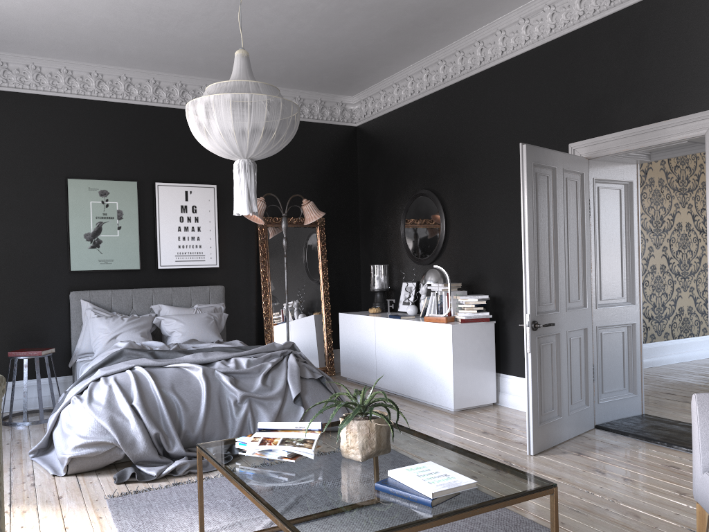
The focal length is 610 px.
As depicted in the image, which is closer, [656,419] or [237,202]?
[237,202]

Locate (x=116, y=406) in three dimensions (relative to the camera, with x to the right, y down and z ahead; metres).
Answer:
(-1.82, 0.98, 4.69)

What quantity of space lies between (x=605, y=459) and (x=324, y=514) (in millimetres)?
3055

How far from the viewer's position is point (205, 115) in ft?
13.0

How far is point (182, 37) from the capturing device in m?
6.37

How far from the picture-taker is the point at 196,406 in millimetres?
4933

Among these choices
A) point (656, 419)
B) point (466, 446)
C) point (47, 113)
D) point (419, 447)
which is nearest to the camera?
point (419, 447)

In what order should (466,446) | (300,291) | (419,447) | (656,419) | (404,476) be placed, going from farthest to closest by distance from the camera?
1. (300,291)
2. (656,419)
3. (466,446)
4. (419,447)
5. (404,476)

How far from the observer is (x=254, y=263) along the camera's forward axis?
320 inches

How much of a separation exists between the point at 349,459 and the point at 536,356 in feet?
7.63

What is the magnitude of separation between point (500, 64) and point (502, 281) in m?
2.22

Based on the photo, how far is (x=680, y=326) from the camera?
347 inches

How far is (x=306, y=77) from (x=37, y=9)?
318 centimetres

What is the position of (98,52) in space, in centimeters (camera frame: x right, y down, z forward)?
(-281, -247, 673)

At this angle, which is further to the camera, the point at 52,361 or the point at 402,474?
the point at 52,361

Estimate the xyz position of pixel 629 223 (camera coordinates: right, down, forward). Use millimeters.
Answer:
(2557, -510, 5702)

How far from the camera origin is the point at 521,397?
6128mm

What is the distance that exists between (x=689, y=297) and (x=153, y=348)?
7.42 m

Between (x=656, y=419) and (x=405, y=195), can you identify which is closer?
(x=656, y=419)

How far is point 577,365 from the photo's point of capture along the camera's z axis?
522 cm

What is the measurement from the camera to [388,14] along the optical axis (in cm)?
594

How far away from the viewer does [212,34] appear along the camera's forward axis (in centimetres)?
632

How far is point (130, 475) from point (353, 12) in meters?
4.49
